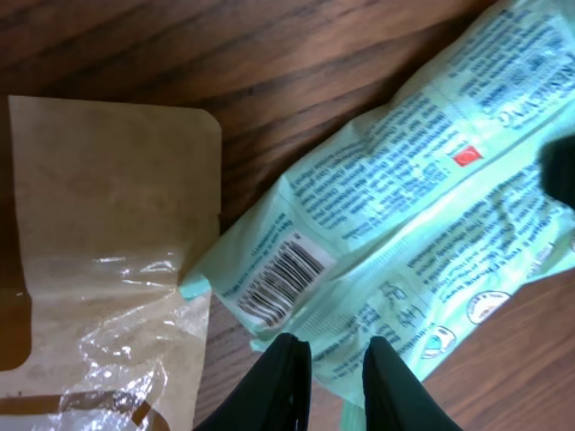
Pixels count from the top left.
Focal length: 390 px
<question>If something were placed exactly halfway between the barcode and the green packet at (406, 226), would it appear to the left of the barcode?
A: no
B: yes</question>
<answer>A</answer>
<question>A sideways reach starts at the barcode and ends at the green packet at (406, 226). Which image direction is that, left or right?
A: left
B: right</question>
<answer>B</answer>
